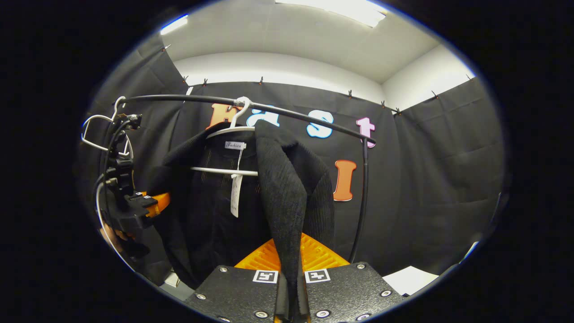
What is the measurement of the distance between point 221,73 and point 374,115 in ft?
6.223

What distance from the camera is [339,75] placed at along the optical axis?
1804 millimetres

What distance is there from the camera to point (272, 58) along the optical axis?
1.633 metres

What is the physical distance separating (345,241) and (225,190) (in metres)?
0.950

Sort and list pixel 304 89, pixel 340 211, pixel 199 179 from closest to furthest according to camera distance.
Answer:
1. pixel 199 179
2. pixel 340 211
3. pixel 304 89

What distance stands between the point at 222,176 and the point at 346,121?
1.064 m

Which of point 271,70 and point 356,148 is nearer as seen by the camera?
point 356,148

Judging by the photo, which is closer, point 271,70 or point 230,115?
point 230,115

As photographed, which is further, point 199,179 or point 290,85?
point 290,85

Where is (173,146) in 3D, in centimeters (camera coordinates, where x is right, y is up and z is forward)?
(-87.6, 16.4, 82.3)

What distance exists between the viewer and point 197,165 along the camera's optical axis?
29.6 centimetres

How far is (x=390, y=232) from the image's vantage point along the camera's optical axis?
843 millimetres

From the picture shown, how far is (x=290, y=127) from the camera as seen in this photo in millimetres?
1024

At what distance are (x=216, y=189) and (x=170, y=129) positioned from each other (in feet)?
3.223

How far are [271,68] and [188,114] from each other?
4.784 feet

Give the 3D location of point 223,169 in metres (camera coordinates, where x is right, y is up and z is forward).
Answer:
(-0.139, -0.011, 0.287)

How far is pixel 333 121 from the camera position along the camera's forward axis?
1.033m

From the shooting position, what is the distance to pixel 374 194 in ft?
3.024

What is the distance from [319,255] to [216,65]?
7.517ft

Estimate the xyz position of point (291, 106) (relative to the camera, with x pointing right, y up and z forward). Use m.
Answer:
(0.028, 0.515, 1.038)

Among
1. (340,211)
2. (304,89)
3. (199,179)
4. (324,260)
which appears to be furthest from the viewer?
(304,89)

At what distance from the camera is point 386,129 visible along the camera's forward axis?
1047mm

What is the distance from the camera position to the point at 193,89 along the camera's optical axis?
100.4 cm
